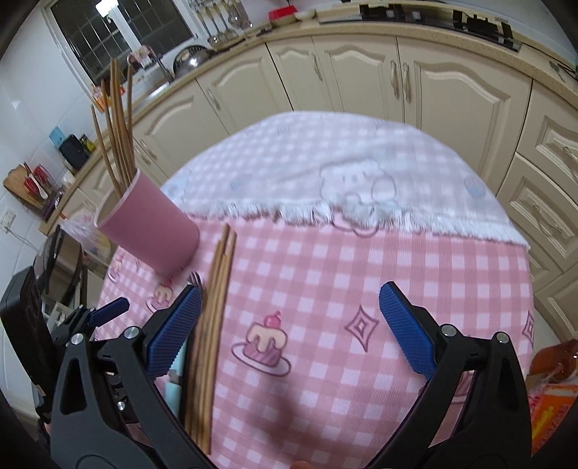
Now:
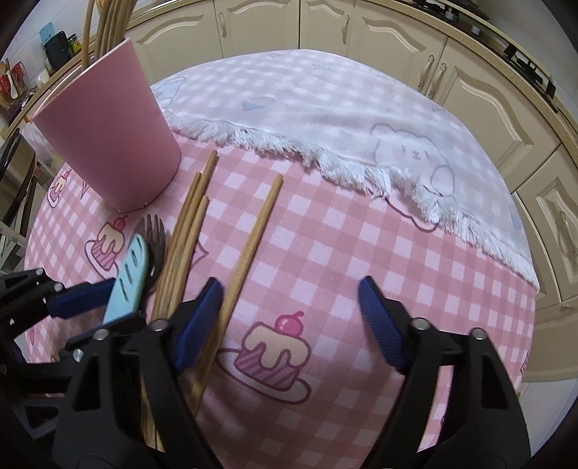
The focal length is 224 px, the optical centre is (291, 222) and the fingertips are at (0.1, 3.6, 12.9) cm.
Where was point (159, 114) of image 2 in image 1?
[176, 210]
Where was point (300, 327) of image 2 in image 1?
[278, 322]
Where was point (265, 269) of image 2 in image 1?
[256, 290]
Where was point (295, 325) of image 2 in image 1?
[276, 321]
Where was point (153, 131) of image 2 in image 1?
[175, 223]
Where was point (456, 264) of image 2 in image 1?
[401, 253]
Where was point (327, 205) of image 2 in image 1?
[289, 240]
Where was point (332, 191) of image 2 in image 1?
[292, 230]
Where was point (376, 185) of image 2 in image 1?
[321, 216]
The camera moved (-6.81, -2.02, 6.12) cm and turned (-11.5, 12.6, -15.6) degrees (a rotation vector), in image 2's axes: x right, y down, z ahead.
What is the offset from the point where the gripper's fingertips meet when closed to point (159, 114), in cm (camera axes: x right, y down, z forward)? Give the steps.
In image 1: (176, 210)
Lens distortion: too large to triangulate
Depth ≈ 12.5 cm
Right of the camera ≈ -9.3 cm
Down from the camera ≈ -7.7 cm
Offset = (right, down, depth) - fingertips = (-9.3, -7.7, 12.5) - (0.1, 3.6, 12.9) = (-9.4, -11.3, -0.4) cm
Is that point where the fingertips would close? no
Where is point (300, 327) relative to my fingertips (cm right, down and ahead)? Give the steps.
In image 1: (278, 322)
Lens distortion: small
Corrected for the turn = (278, 322) rotated by (11.5, -12.6, 15.6) degrees = (210, 262)
Disparity in x = 210 - 300 = -90 px
Pixels from centre = 210 - 291 = -81 px
Depth = (focal length * move right - pixels from centre * move ahead) / disparity = (224 * (-6.81) - (-81) * 6.12) / (-90) = (-1525.44 - (-495.72)) / (-90) = -1029.72 / (-90) = 11.4 cm
Right of the camera ≈ 0.5 cm
Down from the camera ≈ 5.8 cm
Offset = (right, down, depth) - fingertips = (0.5, 5.8, 11.4) - (0.1, 3.6, 12.9) = (0.4, 2.2, -1.5) cm
Is that point where the fingertips would close? maybe
